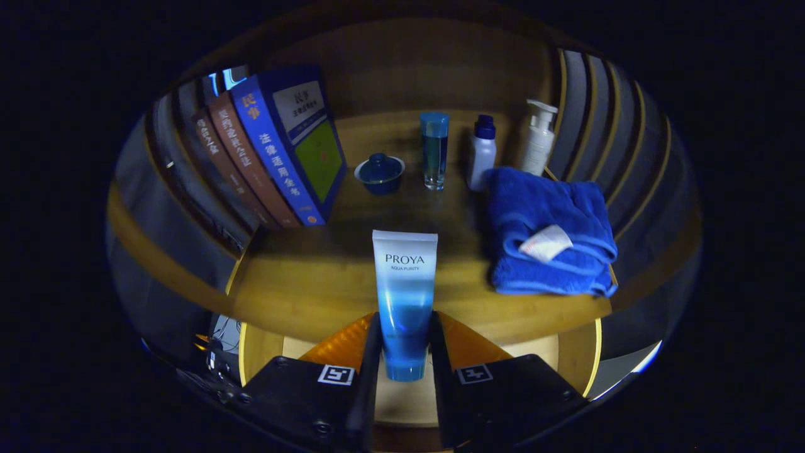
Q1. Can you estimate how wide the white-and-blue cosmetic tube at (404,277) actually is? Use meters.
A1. Looks like 0.033 m.

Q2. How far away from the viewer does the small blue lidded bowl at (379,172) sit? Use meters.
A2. Looks like 0.251 m.

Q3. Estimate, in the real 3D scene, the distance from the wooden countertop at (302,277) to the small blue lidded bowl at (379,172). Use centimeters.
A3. Straight line: 17.6 cm.

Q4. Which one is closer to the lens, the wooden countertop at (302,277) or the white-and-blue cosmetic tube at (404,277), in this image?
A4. Looks like the white-and-blue cosmetic tube.

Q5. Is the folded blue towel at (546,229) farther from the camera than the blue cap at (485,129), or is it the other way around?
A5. The blue cap is farther.

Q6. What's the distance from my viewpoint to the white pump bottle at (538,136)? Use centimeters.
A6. It's 19.7 cm away.

